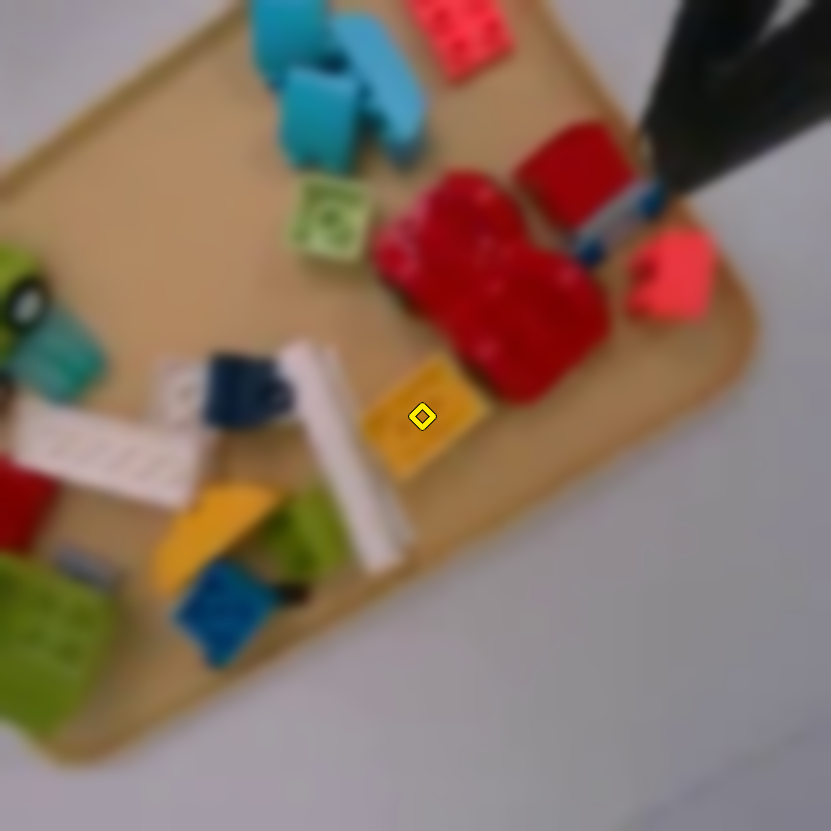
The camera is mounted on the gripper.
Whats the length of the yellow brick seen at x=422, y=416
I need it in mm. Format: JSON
{"estimate_mm": 48}
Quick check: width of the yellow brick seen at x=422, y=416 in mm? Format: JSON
{"estimate_mm": 32}
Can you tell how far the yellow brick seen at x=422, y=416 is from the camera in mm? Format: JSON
{"estimate_mm": 283}
